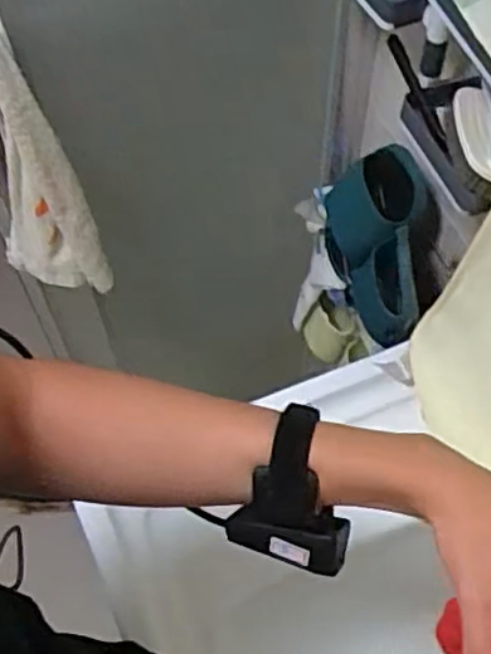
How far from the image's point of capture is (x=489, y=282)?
704 mm

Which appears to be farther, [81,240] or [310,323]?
[310,323]

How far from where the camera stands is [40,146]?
2.749 ft

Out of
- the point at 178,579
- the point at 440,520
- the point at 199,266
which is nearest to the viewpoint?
the point at 440,520

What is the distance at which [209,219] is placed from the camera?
1.26 metres

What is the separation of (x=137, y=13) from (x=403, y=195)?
1.645ft

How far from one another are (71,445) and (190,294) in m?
0.96

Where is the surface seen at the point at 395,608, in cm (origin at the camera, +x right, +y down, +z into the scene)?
(15.7, 29.5, 81.0)

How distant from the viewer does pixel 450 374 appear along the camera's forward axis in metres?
0.78

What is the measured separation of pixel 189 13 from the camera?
111.6 cm

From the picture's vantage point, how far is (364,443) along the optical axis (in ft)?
1.41

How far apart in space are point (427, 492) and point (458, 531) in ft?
0.08

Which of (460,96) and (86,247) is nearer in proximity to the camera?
(460,96)

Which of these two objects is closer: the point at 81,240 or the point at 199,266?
the point at 81,240

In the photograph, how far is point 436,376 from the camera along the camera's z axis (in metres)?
0.80

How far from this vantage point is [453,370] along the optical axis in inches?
30.71

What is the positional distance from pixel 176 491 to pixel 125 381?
0.220ft

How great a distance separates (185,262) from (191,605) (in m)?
0.69

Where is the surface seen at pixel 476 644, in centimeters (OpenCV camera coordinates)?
(11.2, 15.4, 37.1)

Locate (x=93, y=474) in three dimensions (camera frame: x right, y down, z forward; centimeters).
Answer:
(-8.2, 8.1, 43.9)

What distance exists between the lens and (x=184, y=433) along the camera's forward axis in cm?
43.6

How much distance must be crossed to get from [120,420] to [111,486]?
3.8 cm

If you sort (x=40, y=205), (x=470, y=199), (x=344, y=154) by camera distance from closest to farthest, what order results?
(x=470, y=199), (x=40, y=205), (x=344, y=154)
